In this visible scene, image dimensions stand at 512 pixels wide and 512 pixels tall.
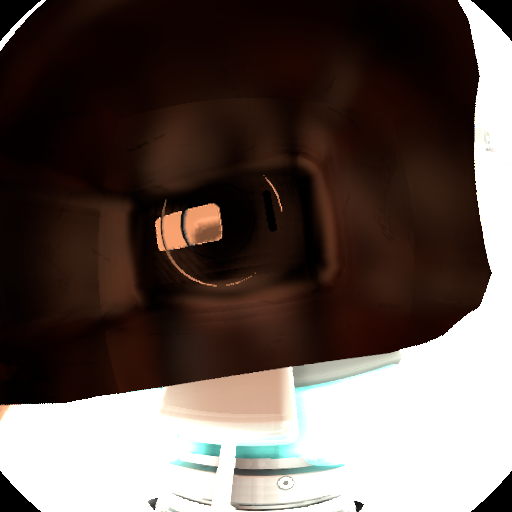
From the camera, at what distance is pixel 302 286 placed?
56 millimetres

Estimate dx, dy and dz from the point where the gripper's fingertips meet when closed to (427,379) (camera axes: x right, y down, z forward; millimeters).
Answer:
(1514, 1078, 916)

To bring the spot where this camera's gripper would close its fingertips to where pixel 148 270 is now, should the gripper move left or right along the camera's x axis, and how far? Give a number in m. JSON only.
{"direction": "left", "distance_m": 0.041}

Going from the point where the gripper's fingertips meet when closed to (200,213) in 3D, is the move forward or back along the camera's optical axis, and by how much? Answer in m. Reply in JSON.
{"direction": "back", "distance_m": 0.096}

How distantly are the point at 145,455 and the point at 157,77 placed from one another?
12.882ft

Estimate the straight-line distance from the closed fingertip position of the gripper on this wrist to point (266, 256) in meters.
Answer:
0.098

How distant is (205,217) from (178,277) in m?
0.022

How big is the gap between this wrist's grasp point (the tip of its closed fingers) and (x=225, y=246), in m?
0.098

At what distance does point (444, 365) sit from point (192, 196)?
1.953 m

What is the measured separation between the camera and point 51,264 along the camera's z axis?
0.030 m

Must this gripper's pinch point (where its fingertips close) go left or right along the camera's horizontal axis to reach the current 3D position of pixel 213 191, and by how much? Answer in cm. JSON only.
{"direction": "left", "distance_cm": 1.6}

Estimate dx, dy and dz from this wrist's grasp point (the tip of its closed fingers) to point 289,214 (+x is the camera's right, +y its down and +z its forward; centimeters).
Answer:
(0.8, -2.7, -9.8)

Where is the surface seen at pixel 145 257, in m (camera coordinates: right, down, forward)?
(-0.040, 0.001, 0.065)

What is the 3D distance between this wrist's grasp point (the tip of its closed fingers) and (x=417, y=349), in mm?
2089

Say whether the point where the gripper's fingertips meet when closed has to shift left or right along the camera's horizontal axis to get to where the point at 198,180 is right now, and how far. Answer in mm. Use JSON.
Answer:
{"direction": "left", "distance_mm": 21}

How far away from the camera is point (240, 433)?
0.028 meters

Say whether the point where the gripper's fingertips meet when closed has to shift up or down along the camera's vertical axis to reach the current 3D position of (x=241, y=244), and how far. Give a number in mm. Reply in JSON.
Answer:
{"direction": "up", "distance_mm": 18}

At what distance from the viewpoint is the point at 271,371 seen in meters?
0.039

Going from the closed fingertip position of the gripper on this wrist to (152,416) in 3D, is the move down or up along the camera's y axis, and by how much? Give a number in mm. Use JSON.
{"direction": "down", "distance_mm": 40}

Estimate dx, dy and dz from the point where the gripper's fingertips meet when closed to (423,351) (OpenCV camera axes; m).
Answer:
(1.506, 0.846, 1.065)
